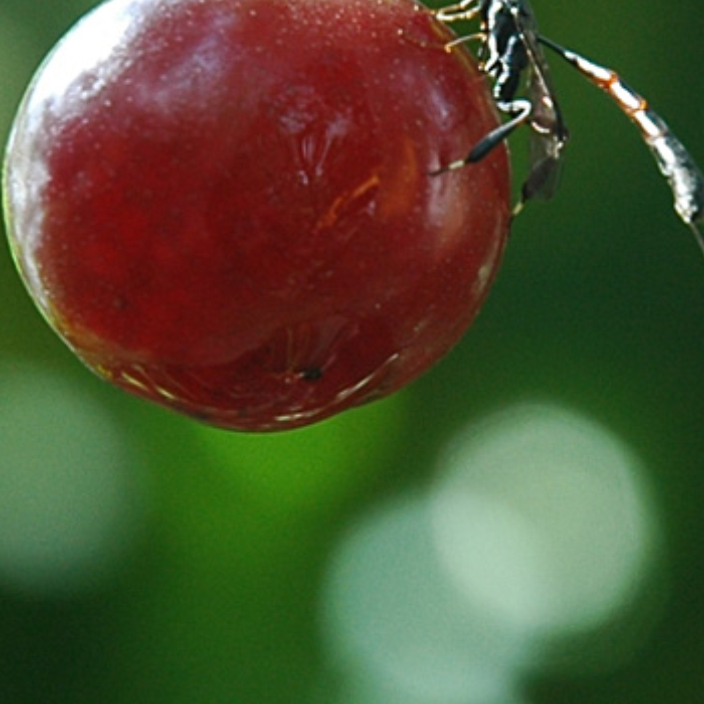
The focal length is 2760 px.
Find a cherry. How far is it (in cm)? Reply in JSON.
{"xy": [258, 190], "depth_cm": 8.2}
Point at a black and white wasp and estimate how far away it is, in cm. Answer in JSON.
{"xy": [550, 133], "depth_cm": 9.3}
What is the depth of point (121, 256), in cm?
8.2
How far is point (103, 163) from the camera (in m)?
0.08
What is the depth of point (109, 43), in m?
0.08
